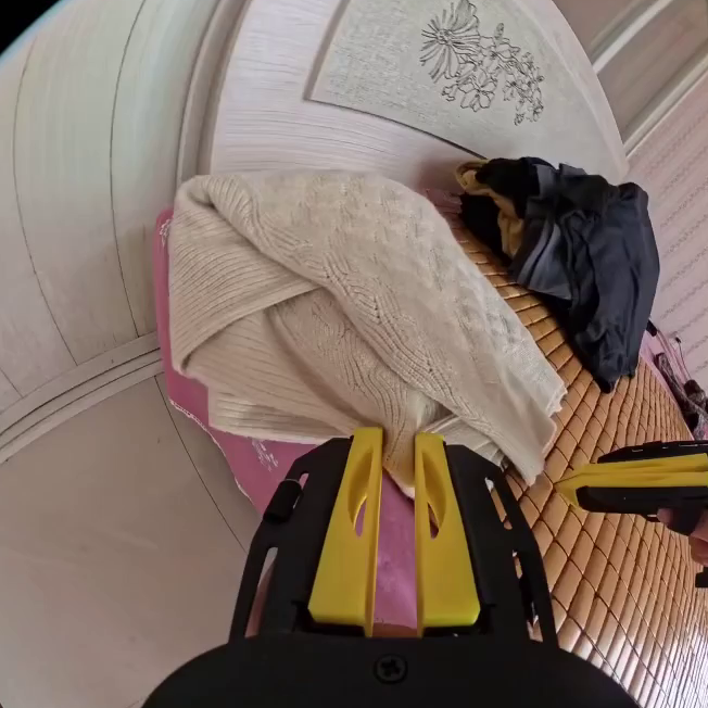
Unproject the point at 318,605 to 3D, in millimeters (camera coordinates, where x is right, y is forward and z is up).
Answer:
(-10, 52, -54)

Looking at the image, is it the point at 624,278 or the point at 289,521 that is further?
the point at 624,278

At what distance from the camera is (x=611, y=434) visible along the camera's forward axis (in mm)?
323

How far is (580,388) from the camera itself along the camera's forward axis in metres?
0.358

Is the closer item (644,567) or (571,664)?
(571,664)

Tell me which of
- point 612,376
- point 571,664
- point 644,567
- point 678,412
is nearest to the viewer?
point 571,664

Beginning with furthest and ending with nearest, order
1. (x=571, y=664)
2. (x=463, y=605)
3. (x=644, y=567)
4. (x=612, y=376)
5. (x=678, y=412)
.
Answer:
(x=678, y=412), (x=612, y=376), (x=644, y=567), (x=463, y=605), (x=571, y=664)

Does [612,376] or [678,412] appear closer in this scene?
[612,376]

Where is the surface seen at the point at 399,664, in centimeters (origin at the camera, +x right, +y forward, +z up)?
(0.6, 3.5, -5.4)

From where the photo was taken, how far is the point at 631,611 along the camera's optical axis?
0.150 m

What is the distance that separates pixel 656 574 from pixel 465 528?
0.438 m

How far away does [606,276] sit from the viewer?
385 mm

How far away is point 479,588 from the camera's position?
0.167ft

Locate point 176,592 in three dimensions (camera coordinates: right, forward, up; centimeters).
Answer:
(-41.5, 46.7, -47.1)

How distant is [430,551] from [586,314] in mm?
514

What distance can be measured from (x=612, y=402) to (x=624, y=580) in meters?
0.300

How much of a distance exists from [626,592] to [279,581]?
376 mm

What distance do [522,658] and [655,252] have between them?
2.260 feet

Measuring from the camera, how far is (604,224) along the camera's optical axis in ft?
1.184

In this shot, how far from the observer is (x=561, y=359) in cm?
38.1

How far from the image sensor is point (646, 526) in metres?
0.235

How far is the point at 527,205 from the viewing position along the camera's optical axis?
0.413 meters
